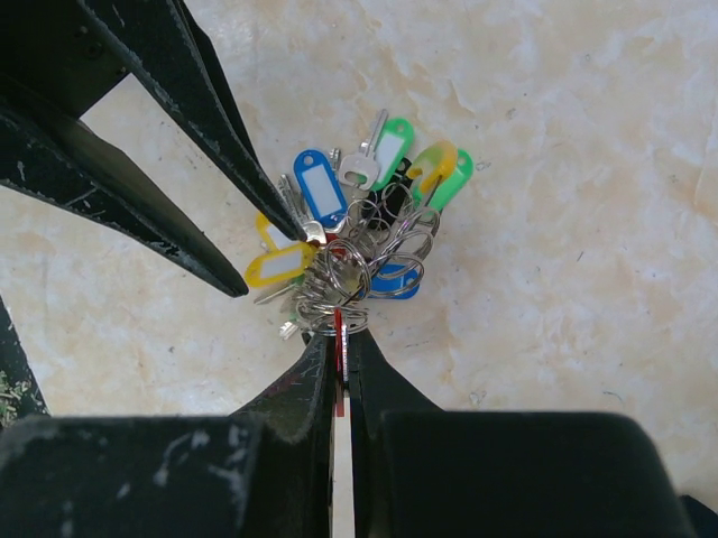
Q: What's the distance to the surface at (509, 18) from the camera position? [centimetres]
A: 27.4 cm, roughly.
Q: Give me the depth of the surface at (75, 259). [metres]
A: Roughly 0.267 m from the viewpoint.
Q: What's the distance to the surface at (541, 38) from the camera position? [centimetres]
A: Roughly 27.7 cm from the viewpoint.
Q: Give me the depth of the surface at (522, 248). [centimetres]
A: Around 29.1 cm.
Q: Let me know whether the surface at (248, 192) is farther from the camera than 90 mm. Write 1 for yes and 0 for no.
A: 1
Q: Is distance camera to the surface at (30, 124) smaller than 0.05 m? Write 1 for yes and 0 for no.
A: 0
